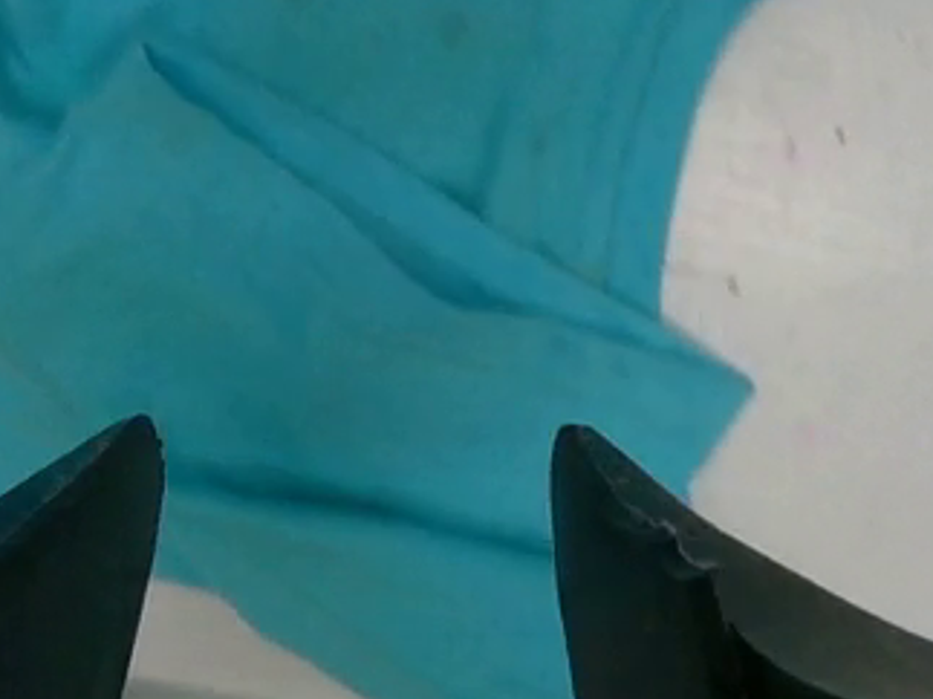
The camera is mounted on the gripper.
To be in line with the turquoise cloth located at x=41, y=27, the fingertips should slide 2.8in left.
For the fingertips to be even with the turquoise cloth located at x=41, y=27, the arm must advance 4.7in.
